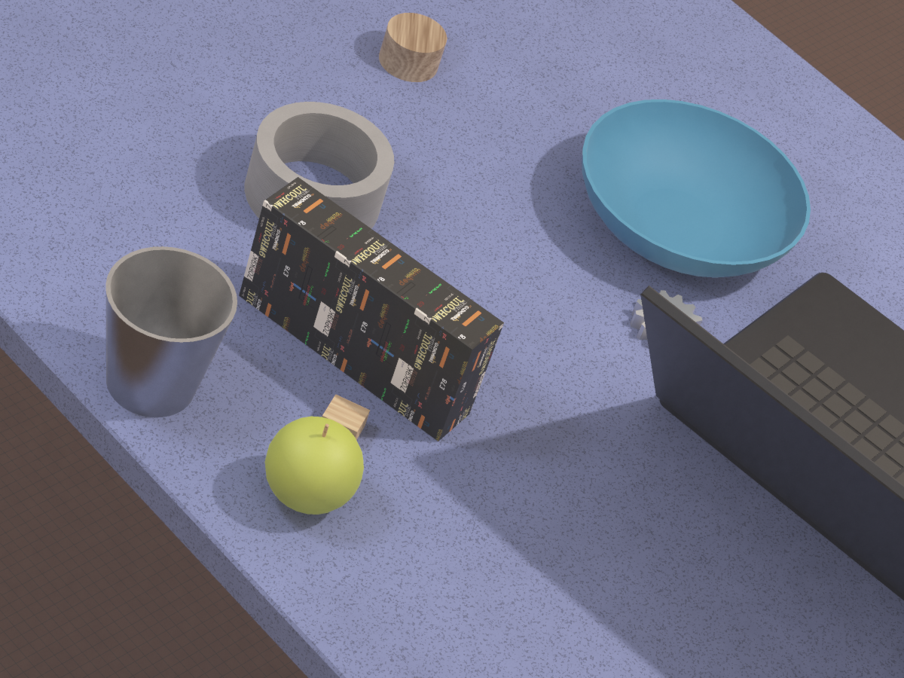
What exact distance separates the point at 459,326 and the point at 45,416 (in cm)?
94.2

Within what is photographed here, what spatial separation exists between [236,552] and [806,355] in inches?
18.76

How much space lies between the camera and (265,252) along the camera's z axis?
161.6 cm

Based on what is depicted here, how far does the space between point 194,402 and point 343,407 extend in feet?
0.32

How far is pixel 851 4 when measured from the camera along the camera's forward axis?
325.6 cm

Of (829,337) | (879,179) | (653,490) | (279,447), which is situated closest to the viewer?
(279,447)

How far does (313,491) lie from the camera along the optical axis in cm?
149.9

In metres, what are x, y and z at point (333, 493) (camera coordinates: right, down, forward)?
(-0.075, 0.098, 1.504)

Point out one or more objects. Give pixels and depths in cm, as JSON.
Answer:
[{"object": "cup", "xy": [166, 309], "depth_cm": 157.4}, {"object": "bowl", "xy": [693, 188], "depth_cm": 185.2}]

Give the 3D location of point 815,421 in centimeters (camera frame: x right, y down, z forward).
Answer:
(22.2, 5.0, 145.5)

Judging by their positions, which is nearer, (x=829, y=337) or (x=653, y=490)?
(x=653, y=490)

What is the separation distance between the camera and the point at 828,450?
146.6 centimetres

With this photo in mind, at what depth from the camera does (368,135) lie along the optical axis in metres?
1.73

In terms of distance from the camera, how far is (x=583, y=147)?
5.851ft

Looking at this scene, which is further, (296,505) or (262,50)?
(262,50)

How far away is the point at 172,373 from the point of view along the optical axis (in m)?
1.52

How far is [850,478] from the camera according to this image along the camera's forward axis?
147.7cm

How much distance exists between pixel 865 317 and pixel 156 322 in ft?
1.79
